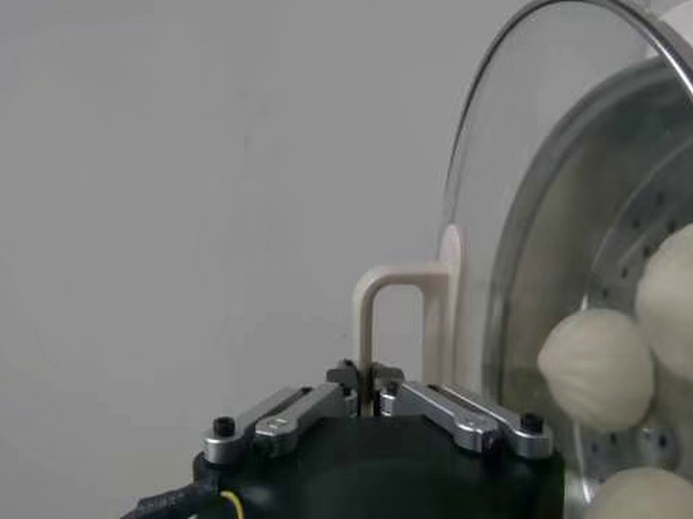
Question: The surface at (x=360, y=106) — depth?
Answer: About 0.55 meters

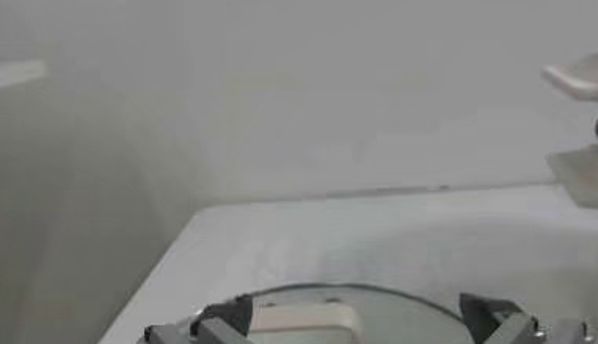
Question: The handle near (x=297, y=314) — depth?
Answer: About 0.30 meters

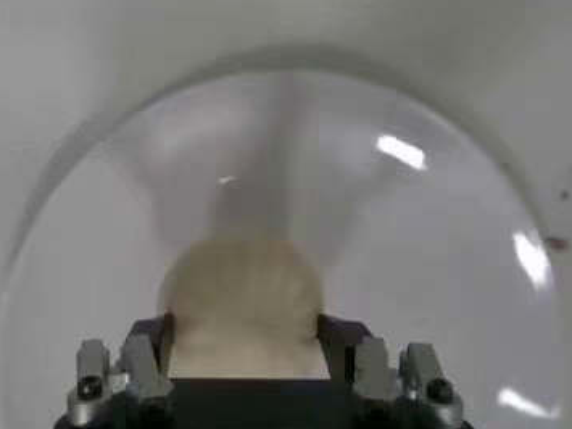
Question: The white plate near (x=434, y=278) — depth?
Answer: About 0.33 meters

